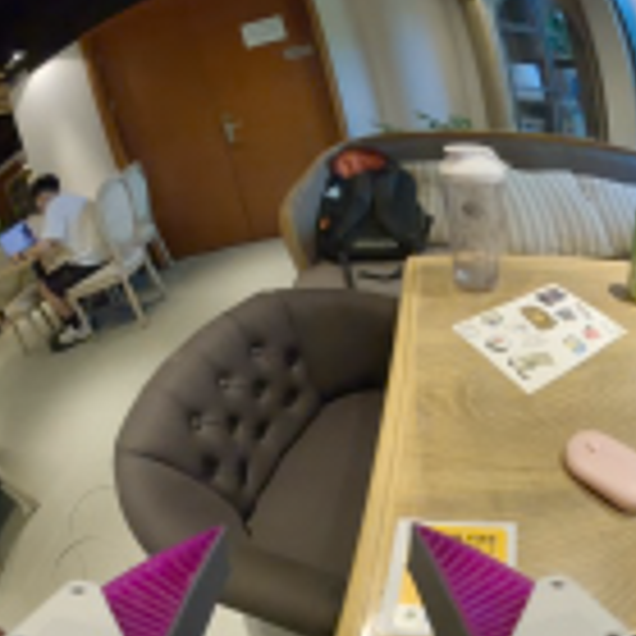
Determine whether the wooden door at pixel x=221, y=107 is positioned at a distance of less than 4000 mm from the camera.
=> Yes
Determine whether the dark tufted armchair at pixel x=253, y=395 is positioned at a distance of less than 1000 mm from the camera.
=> Yes
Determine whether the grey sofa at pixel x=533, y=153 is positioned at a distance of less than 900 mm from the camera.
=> No
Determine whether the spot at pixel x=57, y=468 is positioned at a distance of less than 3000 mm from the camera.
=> Yes
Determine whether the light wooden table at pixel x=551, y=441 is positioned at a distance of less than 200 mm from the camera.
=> No
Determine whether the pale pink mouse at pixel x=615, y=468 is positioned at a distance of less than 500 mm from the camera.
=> Yes
